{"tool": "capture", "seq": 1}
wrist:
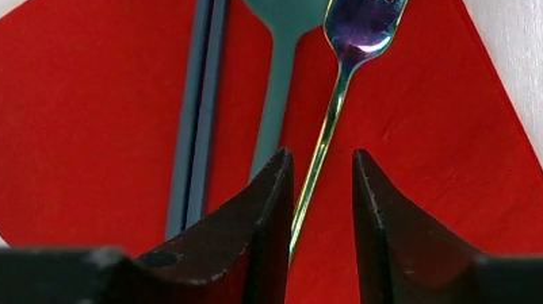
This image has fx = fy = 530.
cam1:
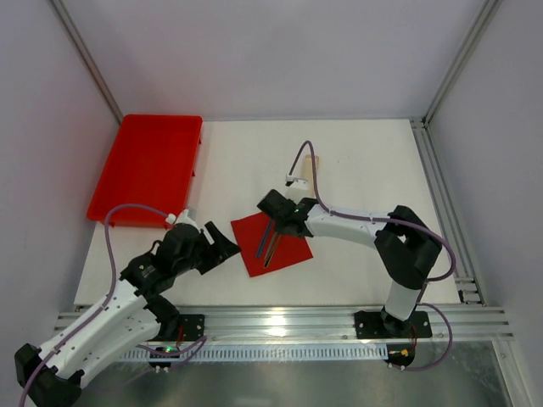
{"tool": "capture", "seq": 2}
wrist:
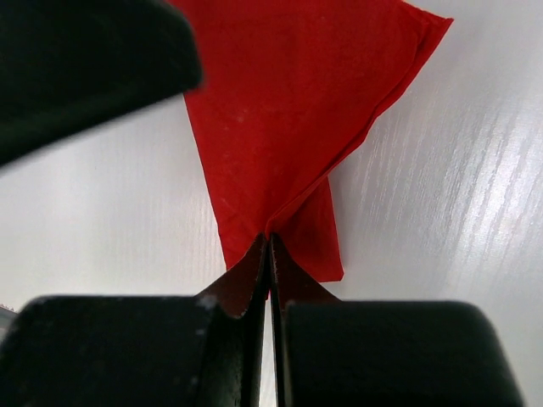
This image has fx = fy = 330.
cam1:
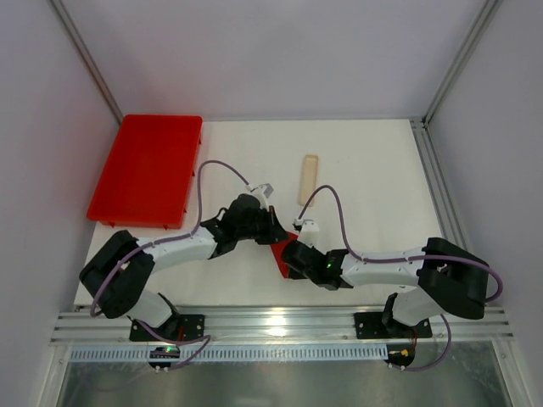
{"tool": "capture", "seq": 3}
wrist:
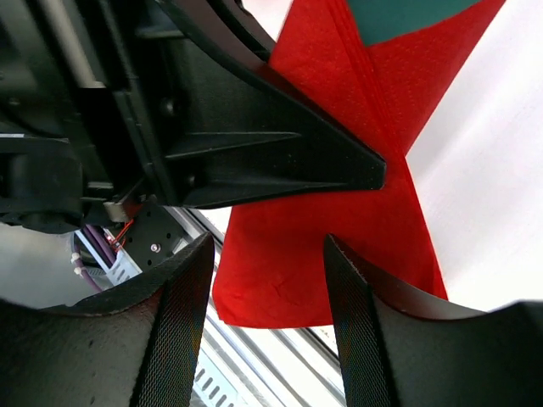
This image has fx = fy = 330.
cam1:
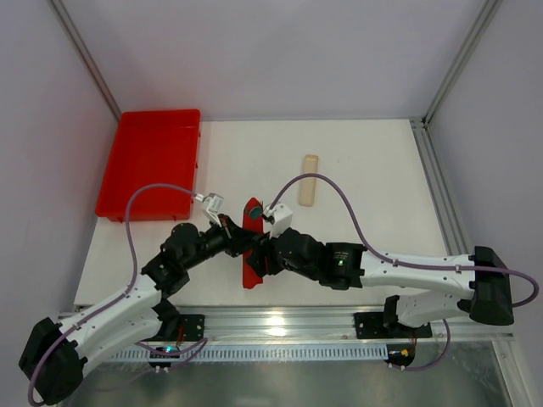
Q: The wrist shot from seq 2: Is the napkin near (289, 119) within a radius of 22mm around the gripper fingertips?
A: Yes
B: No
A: B
